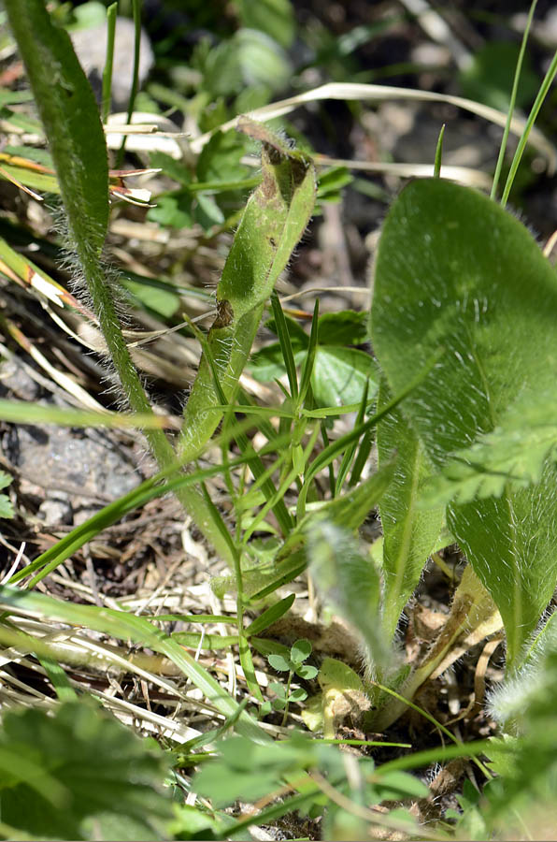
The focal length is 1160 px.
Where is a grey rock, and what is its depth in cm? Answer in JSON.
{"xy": [121, 59], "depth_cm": 48.0}
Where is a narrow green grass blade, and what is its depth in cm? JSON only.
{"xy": [352, 447], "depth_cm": 29.7}
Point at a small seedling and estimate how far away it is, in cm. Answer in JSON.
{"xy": [292, 671], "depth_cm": 29.2}
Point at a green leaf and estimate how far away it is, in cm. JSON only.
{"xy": [249, 276], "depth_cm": 29.8}
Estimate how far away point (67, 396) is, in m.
0.364
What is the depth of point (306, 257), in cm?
49.3
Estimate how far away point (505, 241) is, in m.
0.256
